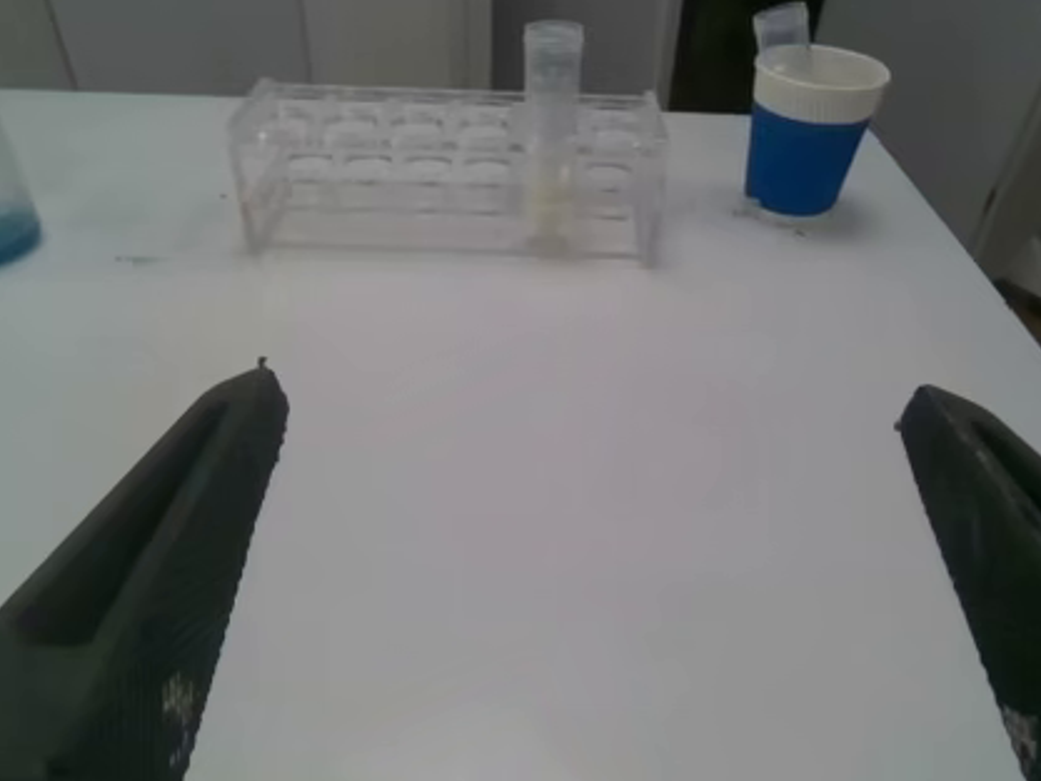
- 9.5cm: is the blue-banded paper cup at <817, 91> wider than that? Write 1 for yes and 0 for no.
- 0
